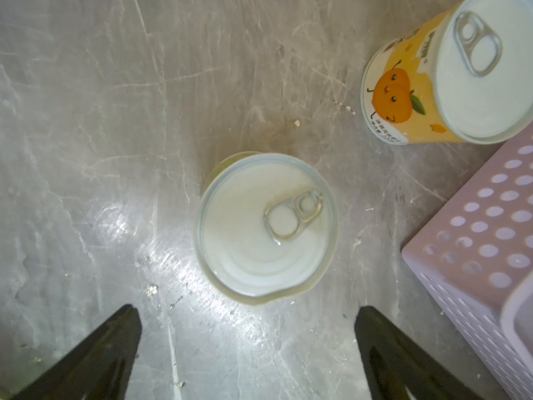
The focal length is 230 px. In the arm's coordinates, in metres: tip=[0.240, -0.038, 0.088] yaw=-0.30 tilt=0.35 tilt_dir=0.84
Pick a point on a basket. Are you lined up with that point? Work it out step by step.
Basket: pixel (500, 220)
Where the gripper would land: (236, 285)
Offset right in the picture ~ 0.177 m
Offset up in the picture ~ 0.021 m
Picture right, in the arm's axes = (cos(yaw), sin(yaw)) = (cos(-0.30), sin(-0.30)) = (0.955, -0.296)
Picture up, in the arm's axes = (-sin(yaw), cos(yaw)) = (0.296, 0.955)
Move = offset right * picture right + offset up * picture up = 0.177 * (0.955, -0.296) + 0.021 * (0.296, 0.955) = (0.175, -0.032) m
New position = tip + move = (0.240, -0.038) + (0.175, -0.032) = (0.415, -0.070) m
Length of the move = sqrt(0.175**2 + (-0.032)**2) = 0.178 m
Lined up (within 0.02 m)? 0.178 >= 0.02, so no
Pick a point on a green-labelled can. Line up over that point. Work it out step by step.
Green-labelled can: pixel (267, 228)
Where the gripper would land: (236, 285)
Offset right in the picture ~ 0.015 m
Offset up in the picture ~ 0.028 m
Picture right, in the arm's axes = (cos(yaw), sin(yaw)) = (cos(-0.30), sin(-0.30)) = (0.955, -0.296)
Picture up, in the arm's axes = (-sin(yaw), cos(yaw)) = (0.296, 0.955)
Move = offset right * picture right + offset up * picture up = 0.015 * (0.955, -0.296) + 0.028 * (0.296, 0.955) = (0.023, 0.022) m
New position = tip + move = (0.240, -0.038) + (0.023, 0.022) = (0.263, -0.016) m
Length of the move = sqrt(0.023**2 + 0.022**2) = 0.032 m
Already lined up (within 0.02 m)? 0.032 >= 0.02, so no
